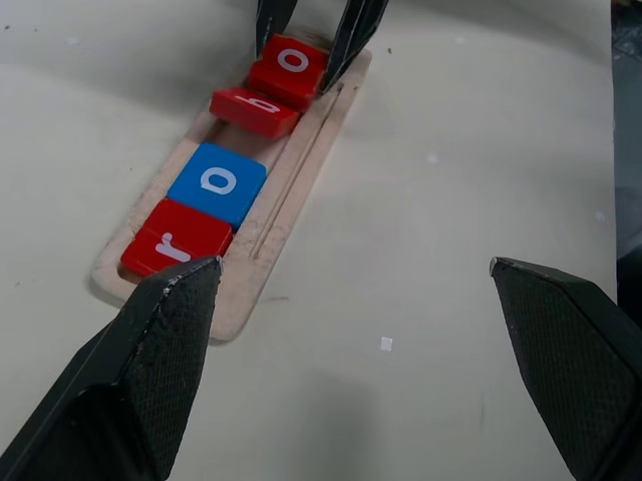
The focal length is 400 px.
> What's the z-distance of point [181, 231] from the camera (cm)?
14.8 cm.
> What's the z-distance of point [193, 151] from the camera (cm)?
17.3 cm.
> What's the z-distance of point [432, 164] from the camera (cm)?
18.7 cm.
